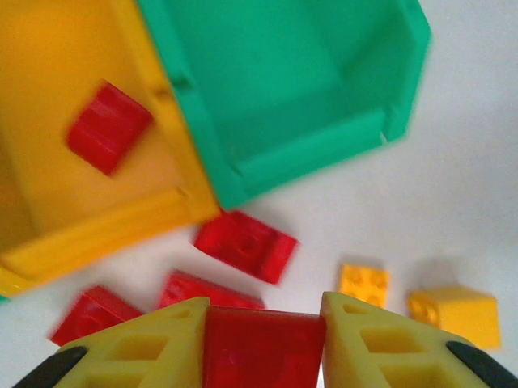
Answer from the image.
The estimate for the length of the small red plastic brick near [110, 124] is 45 mm.
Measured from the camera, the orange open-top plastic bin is 199 mm away.
